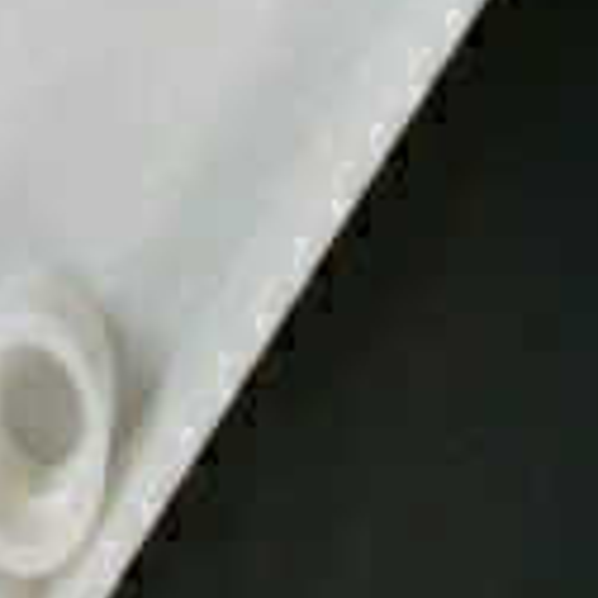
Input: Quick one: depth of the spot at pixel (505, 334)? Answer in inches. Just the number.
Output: 7.6
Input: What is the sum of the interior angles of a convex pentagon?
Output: The interior angles of a convex pentagon add up to 540 degrees.
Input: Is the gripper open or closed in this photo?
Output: Cannot tell; no gripper is clearly visible.
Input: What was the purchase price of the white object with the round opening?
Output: The photo cannot tell.
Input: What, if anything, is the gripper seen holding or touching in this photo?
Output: Nothing that can be seen.
